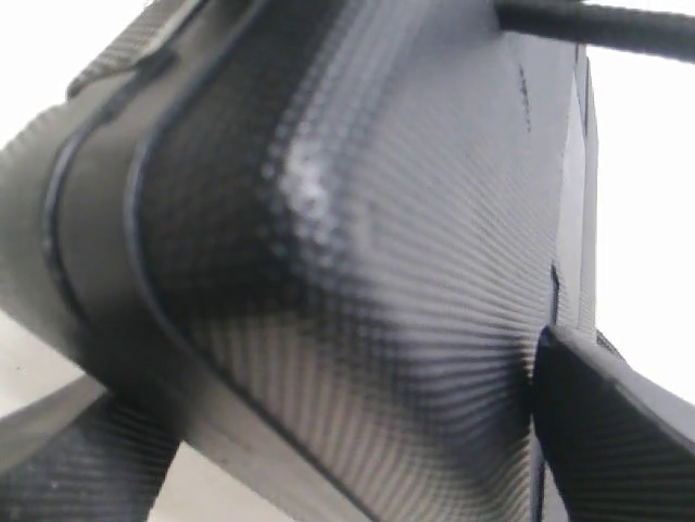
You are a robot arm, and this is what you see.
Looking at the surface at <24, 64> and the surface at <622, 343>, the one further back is the surface at <622, 343>.
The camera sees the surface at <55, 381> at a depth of 184mm.
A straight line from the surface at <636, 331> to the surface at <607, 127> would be 202mm long.
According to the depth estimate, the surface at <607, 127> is 474mm from the camera.
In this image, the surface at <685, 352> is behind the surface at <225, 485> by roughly 173mm.
